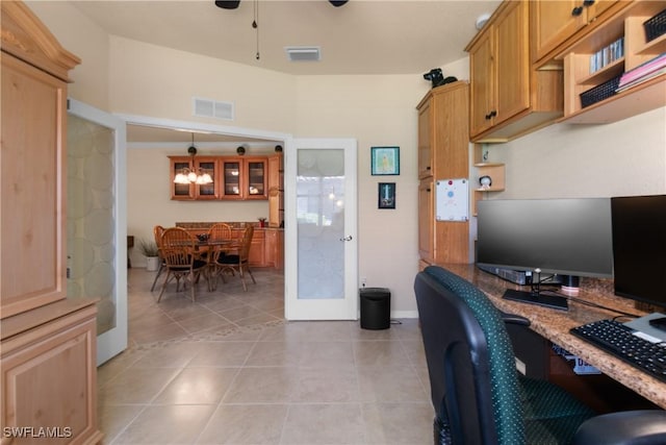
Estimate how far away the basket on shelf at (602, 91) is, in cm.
136.6
